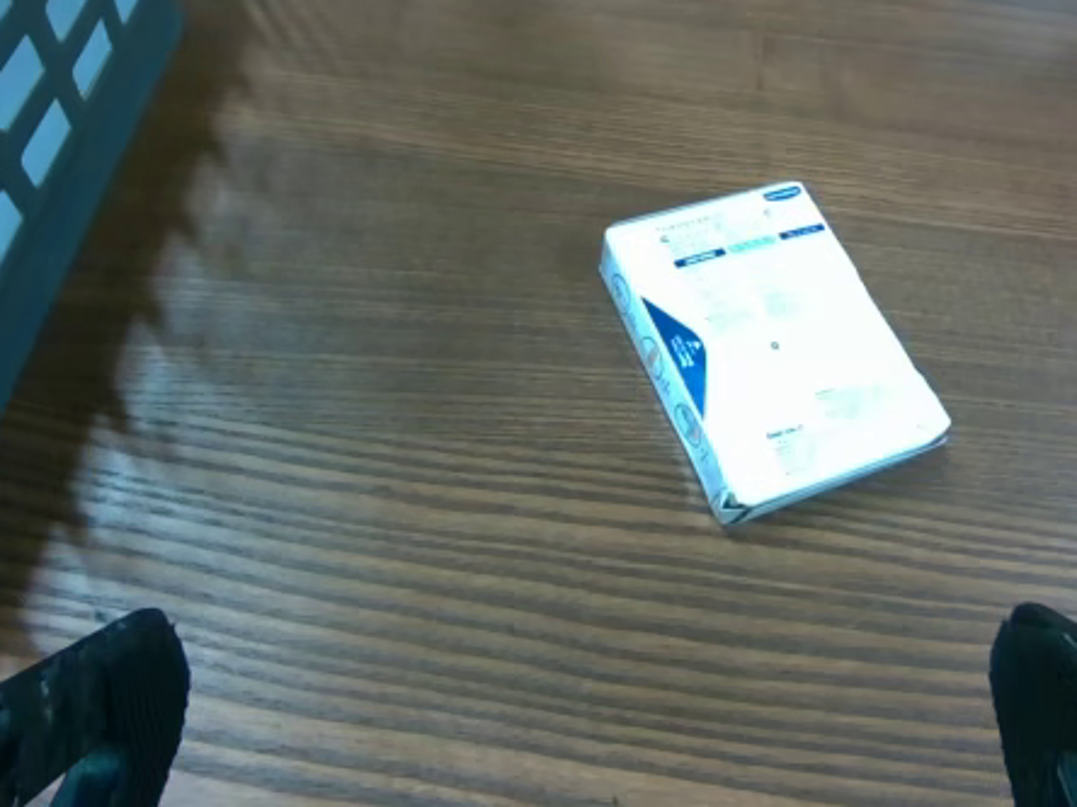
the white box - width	8.0 cm
